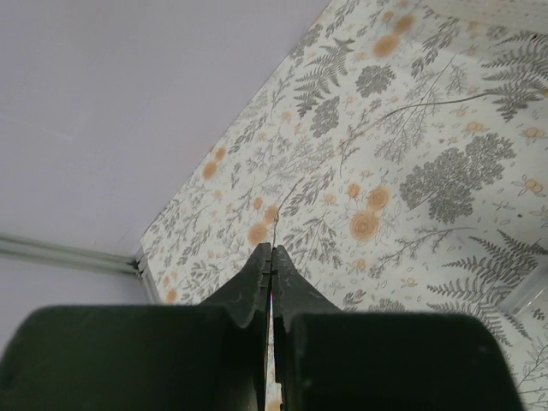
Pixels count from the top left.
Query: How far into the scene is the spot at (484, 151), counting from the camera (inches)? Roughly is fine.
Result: 15 inches.
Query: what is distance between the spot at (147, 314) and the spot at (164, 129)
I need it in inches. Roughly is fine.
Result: 25 inches.
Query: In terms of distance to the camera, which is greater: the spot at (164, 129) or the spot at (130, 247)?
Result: The spot at (130, 247).
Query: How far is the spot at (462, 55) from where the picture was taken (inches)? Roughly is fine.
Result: 17 inches.
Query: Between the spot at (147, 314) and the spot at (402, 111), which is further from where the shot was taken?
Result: The spot at (402, 111).
